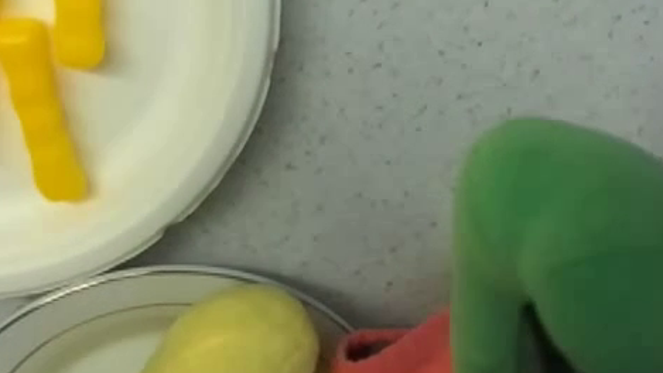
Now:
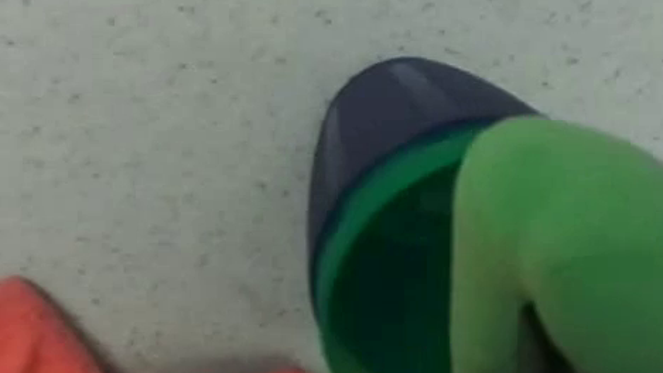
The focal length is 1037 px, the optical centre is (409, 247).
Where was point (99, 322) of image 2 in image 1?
hidden
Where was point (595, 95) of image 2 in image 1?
out of view
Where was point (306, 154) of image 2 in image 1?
out of view
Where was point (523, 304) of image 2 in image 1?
on the gripper
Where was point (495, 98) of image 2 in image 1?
out of view
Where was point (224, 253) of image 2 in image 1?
out of view
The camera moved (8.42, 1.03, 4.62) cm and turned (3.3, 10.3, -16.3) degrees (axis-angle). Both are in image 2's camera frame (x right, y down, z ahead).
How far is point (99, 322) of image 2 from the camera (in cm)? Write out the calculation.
In image 1: hidden, so can't triangulate
Estimated depth ≈ 32.0 cm
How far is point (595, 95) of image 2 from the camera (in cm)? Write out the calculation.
In image 1: out of view, so can't triangulate
Estimated depth ≈ 31.7 cm
